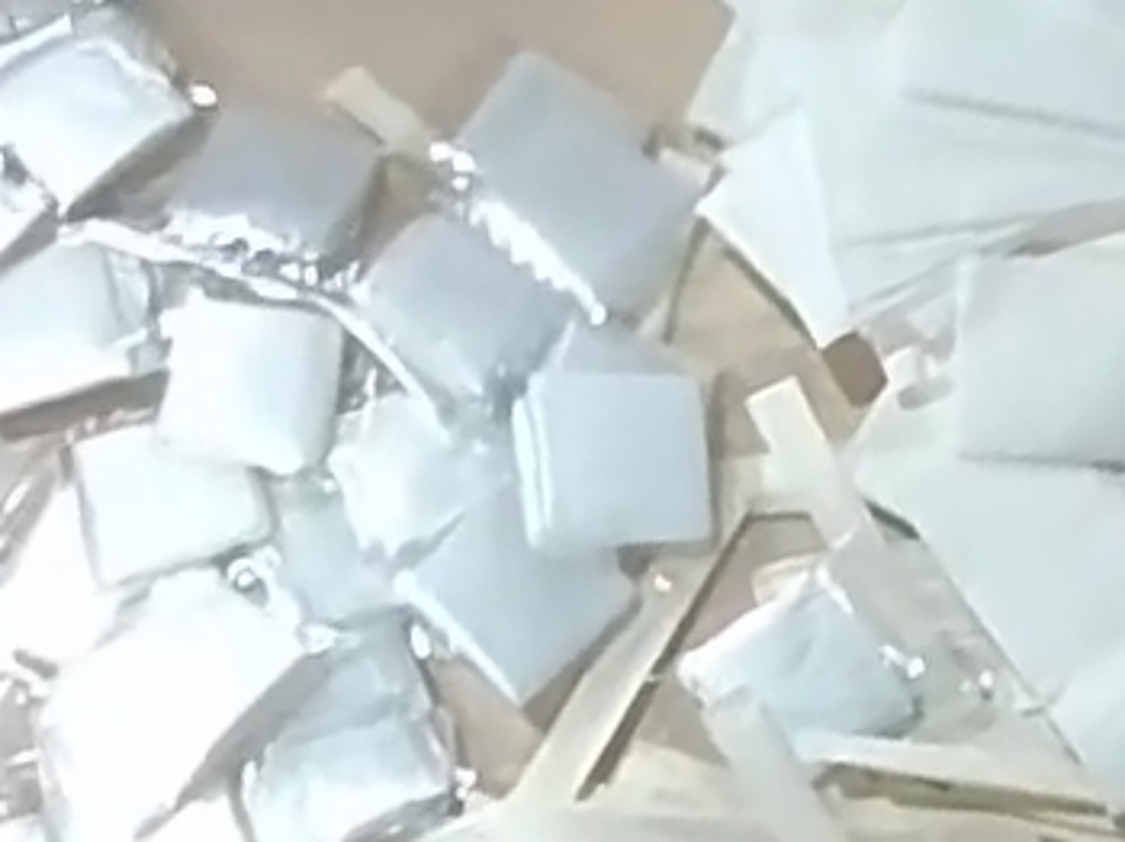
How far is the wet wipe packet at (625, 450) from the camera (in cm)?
40.8
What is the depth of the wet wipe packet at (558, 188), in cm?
43.6
